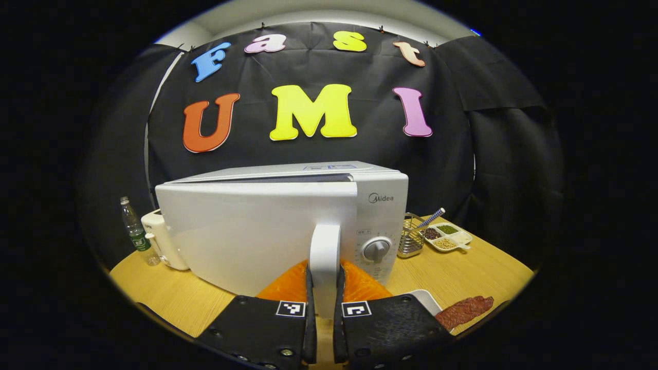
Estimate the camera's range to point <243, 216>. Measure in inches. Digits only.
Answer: 5.6
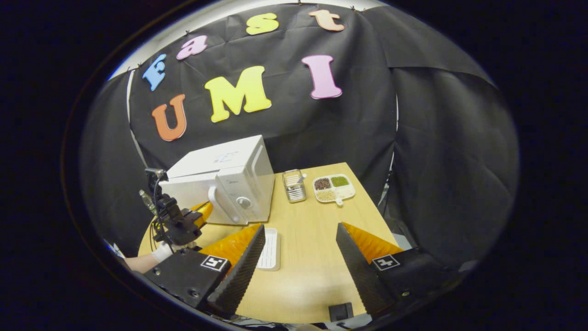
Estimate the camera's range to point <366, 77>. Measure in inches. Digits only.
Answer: 22.7
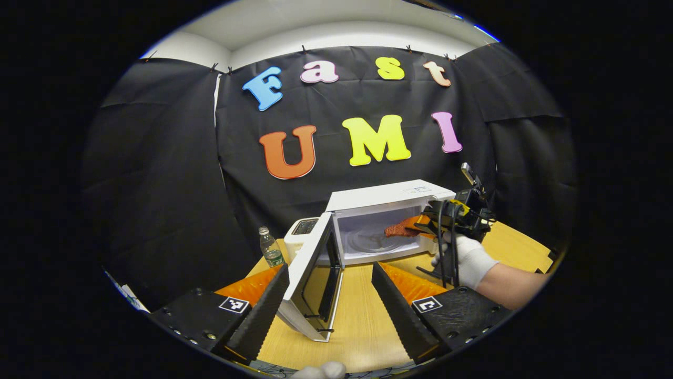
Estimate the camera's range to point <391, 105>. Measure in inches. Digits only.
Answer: 31.6
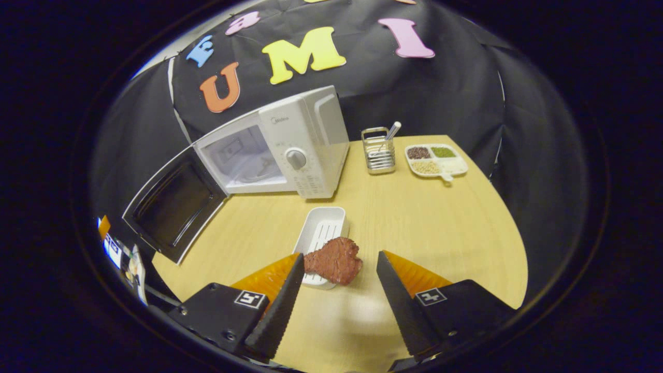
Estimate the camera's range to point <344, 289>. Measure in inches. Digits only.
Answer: 8.3
